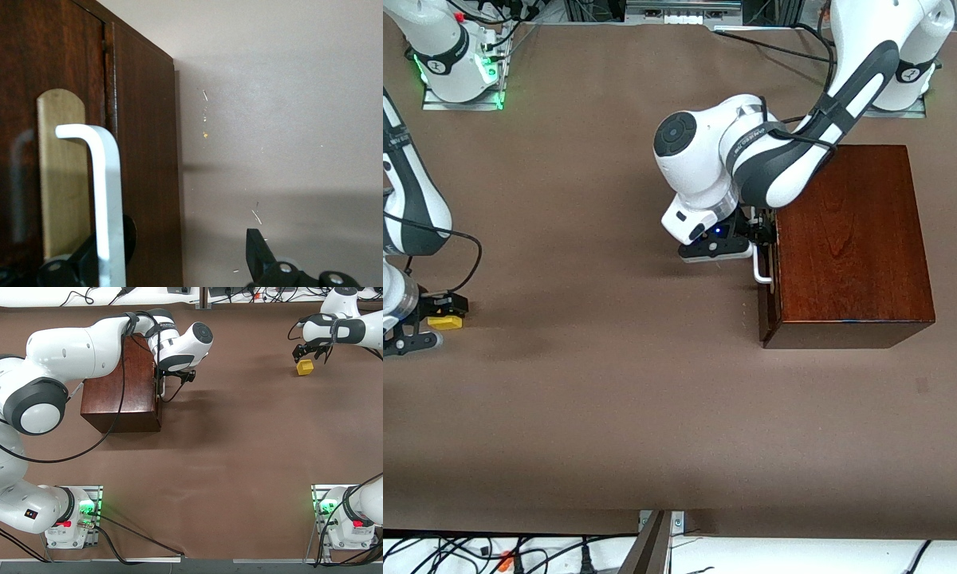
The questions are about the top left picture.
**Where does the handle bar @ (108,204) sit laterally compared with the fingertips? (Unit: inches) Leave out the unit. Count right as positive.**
-1.3

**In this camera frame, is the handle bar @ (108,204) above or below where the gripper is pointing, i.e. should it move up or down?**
up

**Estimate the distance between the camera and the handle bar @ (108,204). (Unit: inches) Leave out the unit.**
4.6

